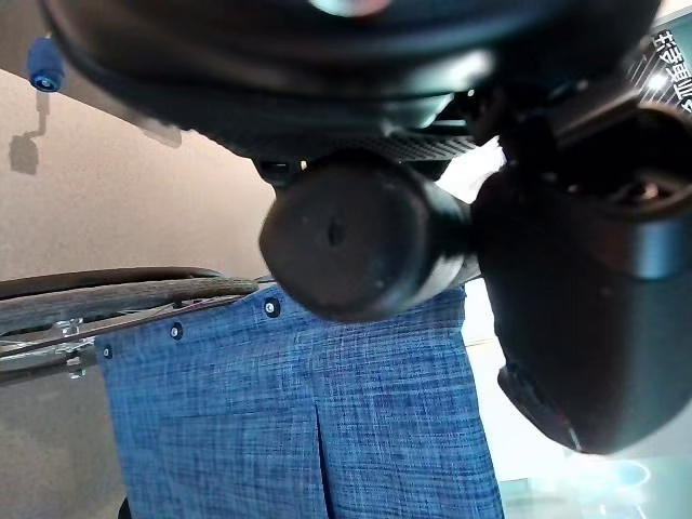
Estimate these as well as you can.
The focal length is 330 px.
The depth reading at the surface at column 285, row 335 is 21.3 centimeters.
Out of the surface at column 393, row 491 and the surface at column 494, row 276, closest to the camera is the surface at column 494, row 276.
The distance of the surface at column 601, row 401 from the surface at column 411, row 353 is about 10.8 centimeters.
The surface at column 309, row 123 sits 5.3 centimeters from the camera.
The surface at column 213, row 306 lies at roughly 25.2 centimeters from the camera.
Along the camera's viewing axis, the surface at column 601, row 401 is 6.6 centimeters out.
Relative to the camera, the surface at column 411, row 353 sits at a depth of 17.0 centimeters.
